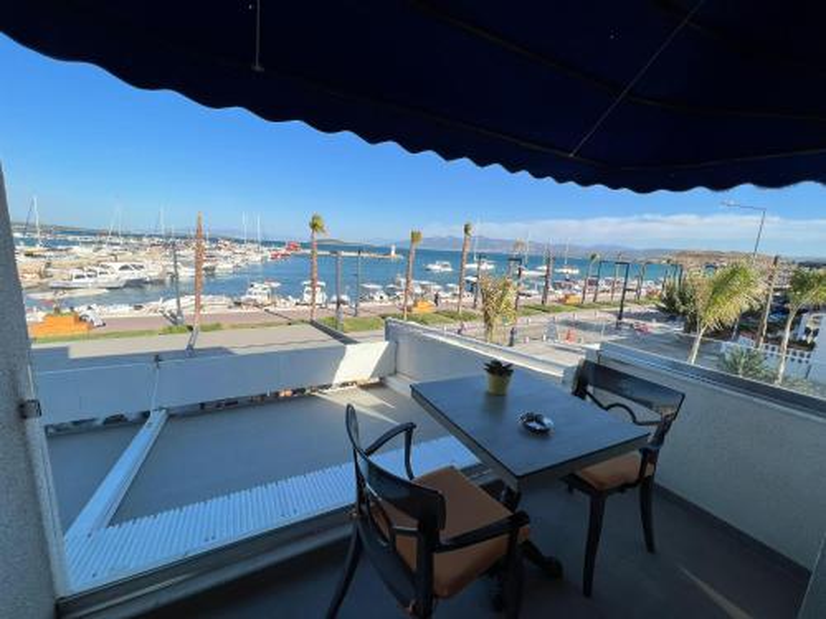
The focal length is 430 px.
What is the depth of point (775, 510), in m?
2.237
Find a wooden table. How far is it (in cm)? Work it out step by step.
Location: (522, 444)
Edges: (412, 392), (641, 446)
Span in pixels = sqrt((641 - 412)^2 + (446 - 392)^2) = 235 px
Physical span ≈ 105.2 cm
Distance from the camera = focal length * physical span / span in pixels = 430 * 105.2 / 235 = 192.5 cm
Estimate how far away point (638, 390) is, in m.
2.351
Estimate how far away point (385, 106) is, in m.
1.834
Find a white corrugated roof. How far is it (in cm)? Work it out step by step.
Location: (232, 515)
Edges: (70, 565), (466, 449)
Span in pixels = sqrt((466 - 70)^2 + (565 - 449)^2) = 413 px
Physical span ≈ 207.9 cm
Distance from the camera = focal length * physical span / span in pixels = 430 * 207.9 / 413 = 216.5 cm
